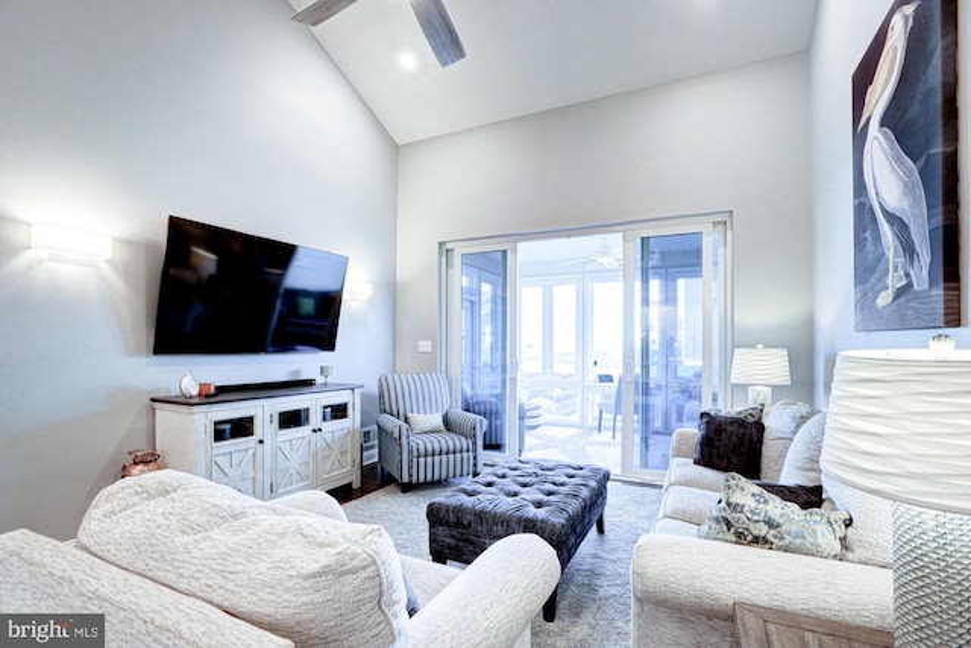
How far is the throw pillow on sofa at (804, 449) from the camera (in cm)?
210.9
